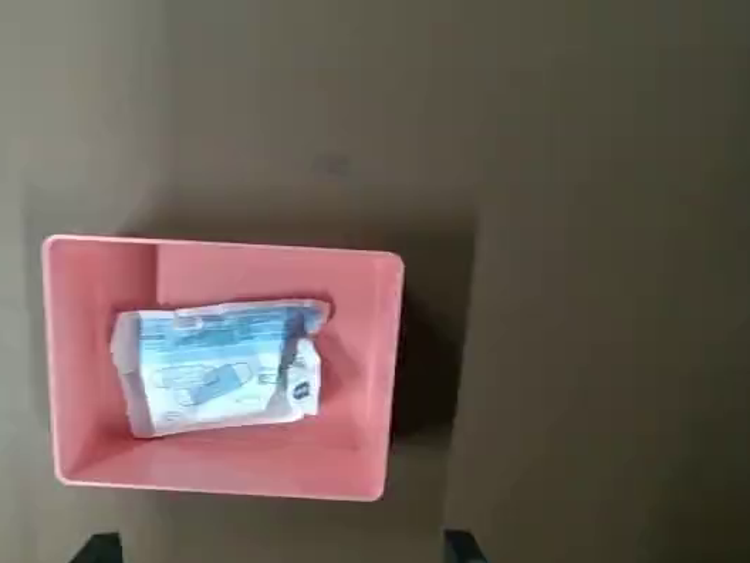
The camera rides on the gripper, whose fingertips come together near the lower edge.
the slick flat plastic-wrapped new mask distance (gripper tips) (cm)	36.1
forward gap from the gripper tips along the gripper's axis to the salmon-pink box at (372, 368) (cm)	37.4
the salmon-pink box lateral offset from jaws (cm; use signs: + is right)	6.0
